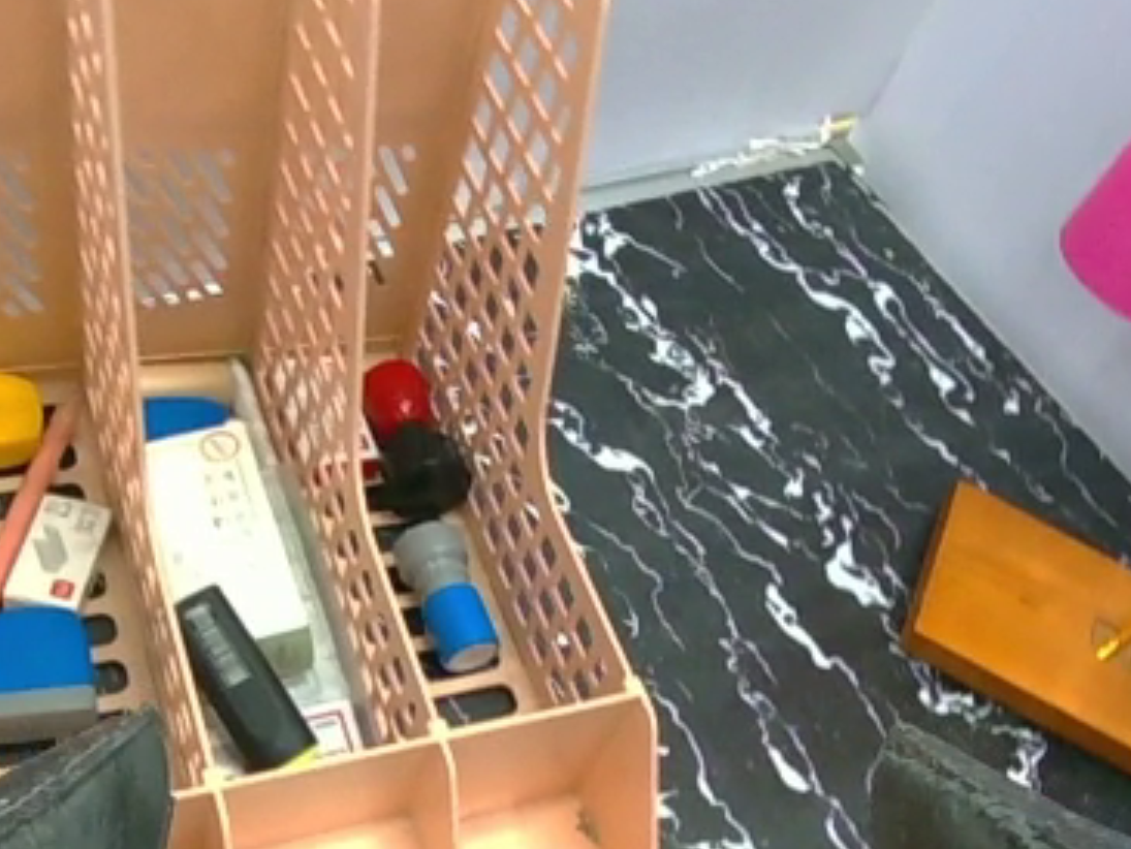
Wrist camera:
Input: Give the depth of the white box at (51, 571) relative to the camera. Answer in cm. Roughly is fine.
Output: 50 centimetres
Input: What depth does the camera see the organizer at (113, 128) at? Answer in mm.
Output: 361 millimetres
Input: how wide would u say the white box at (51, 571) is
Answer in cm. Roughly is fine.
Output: 3 centimetres
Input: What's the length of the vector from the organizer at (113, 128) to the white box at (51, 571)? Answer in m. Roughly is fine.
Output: 0.20 metres
